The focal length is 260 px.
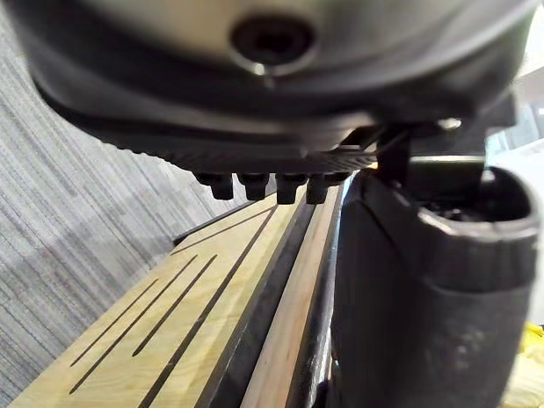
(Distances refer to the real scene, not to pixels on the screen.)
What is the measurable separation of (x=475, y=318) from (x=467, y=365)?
0.010 m

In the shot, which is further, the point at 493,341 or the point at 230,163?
the point at 230,163

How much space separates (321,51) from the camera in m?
0.041

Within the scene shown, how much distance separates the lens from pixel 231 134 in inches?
2.11

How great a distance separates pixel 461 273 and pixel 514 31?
0.037 meters

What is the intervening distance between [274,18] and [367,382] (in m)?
0.074

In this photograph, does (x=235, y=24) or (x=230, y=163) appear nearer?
(x=235, y=24)

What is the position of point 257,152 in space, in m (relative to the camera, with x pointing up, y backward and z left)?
(0.012, -0.063, 0.003)

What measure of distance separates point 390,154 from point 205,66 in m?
0.041

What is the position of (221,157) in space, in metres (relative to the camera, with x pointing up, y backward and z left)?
(0.012, -0.068, 0.013)

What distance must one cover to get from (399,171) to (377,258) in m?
0.019

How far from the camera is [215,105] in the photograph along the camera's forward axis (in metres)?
0.049

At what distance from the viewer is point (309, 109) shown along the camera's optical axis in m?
0.048

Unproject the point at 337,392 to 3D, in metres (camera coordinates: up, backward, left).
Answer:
(-0.058, -0.076, -0.020)

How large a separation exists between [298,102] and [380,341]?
2.00 inches

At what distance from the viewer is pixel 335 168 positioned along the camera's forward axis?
0.077 metres

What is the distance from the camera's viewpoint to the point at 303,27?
0.040 m

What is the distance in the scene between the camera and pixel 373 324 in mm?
55

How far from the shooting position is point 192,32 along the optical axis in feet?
0.134

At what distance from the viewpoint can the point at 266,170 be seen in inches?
3.06

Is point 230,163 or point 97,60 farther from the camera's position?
point 230,163
